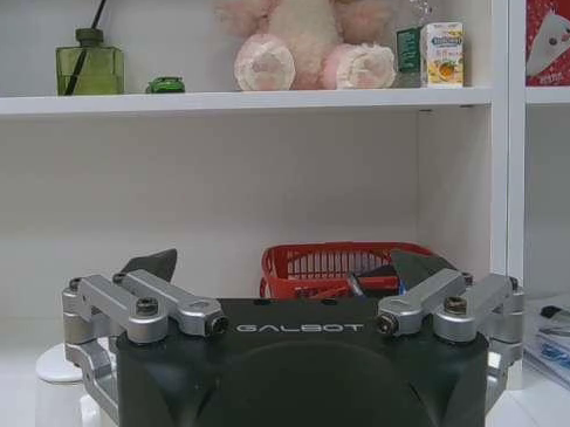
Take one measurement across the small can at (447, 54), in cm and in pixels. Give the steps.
Actual size: about 4.6 cm
Edge pixels: (421, 54), (462, 54)
Size in pixels = 462 - 421 = 41 px
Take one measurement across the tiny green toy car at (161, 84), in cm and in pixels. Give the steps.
Actual size: about 3.9 cm
Edge pixels: (149, 84), (183, 84)
Size in pixels = 183 - 149 = 34 px
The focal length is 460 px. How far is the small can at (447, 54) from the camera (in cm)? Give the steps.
Depth = focal length * actual size / size in pixels = 460 * 4.6 / 41 = 51.6 cm
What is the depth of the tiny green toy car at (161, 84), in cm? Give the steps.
Depth = focal length * actual size / size in pixels = 460 * 3.9 / 34 = 52.8 cm
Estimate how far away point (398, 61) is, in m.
0.614
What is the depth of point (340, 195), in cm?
74.2
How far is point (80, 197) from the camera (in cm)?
73.8
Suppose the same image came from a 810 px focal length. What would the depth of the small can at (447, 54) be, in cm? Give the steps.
Depth = focal length * actual size / size in pixels = 810 * 4.6 / 41 = 90.9 cm
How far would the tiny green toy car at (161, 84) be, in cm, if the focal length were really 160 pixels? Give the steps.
Depth = focal length * actual size / size in pixels = 160 * 3.9 / 34 = 18.4 cm
